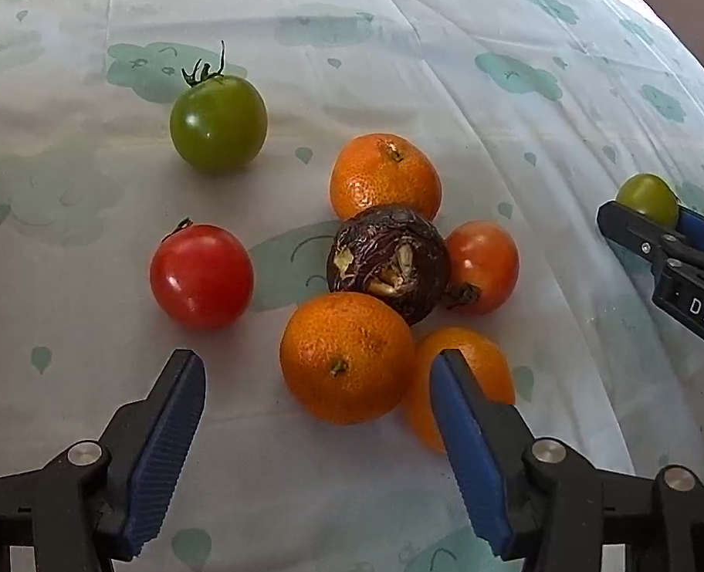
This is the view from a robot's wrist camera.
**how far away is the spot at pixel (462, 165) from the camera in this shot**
211 millimetres

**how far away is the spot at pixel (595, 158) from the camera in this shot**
250 millimetres

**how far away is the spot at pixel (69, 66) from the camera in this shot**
175 millimetres

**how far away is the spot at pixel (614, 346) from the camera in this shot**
191 millimetres

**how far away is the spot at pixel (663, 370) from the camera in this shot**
195 millimetres

